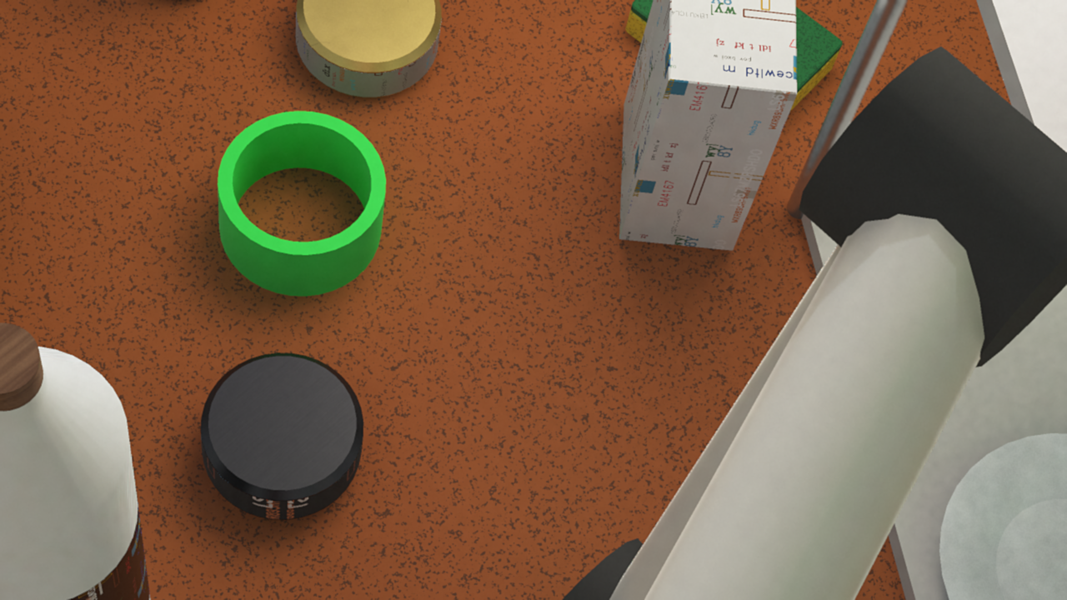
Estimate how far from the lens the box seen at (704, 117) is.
The camera is 109.7 centimeters from the box seen at (704, 117).
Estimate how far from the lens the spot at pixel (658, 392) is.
The camera is 117.1 centimeters from the spot at pixel (658, 392).
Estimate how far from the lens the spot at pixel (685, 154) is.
The camera is 112.9 centimeters from the spot at pixel (685, 154).
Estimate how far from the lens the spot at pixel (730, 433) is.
The camera is 76.5 centimeters from the spot at pixel (730, 433).
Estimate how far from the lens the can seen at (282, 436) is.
The camera is 109.5 centimeters from the can seen at (282, 436).
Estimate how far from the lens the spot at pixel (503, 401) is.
The camera is 115.8 centimeters from the spot at pixel (503, 401).
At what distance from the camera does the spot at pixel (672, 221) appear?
About 119.2 centimeters.
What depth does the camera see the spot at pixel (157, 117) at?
It's 121.6 centimeters away.
